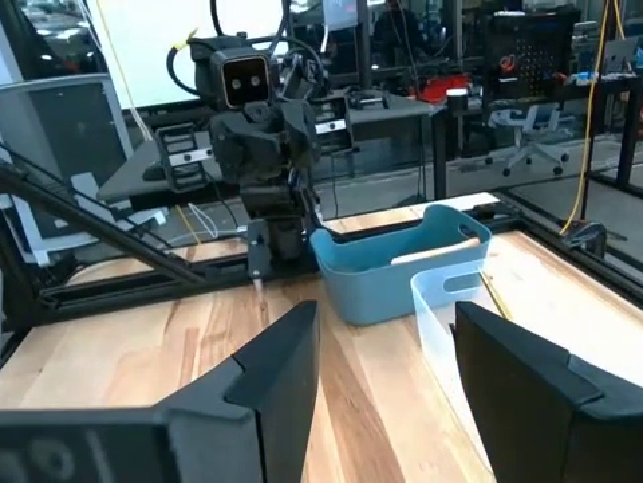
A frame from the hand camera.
Along the viewing direction, how far away is point (446, 235)?
Answer:
approx. 59.1 cm
Tell me the distance between the camera and point (529, 50).
Answer:
approx. 201.4 cm
Determine whether point (114, 129) or point (255, 243) is closer to the camera.
Answer:
point (255, 243)
Camera-to-point (283, 415) range?
Answer:
approx. 6.9 cm
